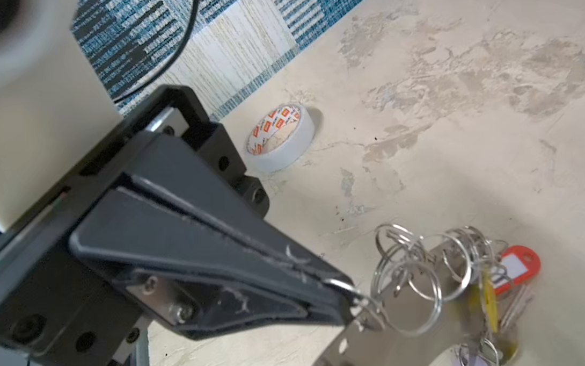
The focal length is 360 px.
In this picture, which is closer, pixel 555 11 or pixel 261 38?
pixel 555 11

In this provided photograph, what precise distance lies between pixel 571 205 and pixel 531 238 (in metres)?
0.034

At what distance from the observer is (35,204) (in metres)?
0.127

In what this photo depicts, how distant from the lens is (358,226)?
31.7 centimetres

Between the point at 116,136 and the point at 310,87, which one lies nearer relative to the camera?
the point at 116,136

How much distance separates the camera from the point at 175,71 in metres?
0.646

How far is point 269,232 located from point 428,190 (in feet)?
0.739

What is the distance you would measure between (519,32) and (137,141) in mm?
382

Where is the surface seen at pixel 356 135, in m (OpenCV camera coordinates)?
(0.074, -0.048, 0.399)

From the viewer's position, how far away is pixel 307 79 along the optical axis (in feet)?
1.796

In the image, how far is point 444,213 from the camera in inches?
10.78

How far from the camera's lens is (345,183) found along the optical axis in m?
0.361

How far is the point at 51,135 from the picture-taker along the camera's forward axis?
0.405ft

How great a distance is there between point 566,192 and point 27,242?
28.8 cm

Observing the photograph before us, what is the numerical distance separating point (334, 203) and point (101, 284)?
0.252 m

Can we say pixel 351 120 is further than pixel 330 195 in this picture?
Yes

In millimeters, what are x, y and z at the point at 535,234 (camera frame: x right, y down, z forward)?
(164, 32, 222)

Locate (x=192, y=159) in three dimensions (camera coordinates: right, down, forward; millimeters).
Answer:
(-31, -6, 124)

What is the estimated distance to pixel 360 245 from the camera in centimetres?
30.3

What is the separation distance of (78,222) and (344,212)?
0.251 meters

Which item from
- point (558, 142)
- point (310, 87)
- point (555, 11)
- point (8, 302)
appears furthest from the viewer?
point (310, 87)

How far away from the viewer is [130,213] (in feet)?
0.373

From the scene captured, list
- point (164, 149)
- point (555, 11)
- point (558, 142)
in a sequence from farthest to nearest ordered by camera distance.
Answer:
point (555, 11)
point (558, 142)
point (164, 149)
